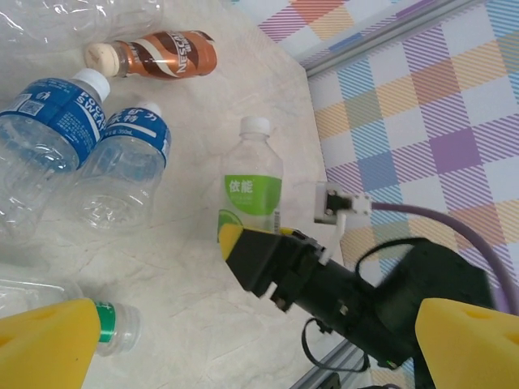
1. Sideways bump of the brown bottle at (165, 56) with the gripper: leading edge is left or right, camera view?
left
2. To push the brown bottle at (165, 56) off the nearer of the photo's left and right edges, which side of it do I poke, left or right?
right
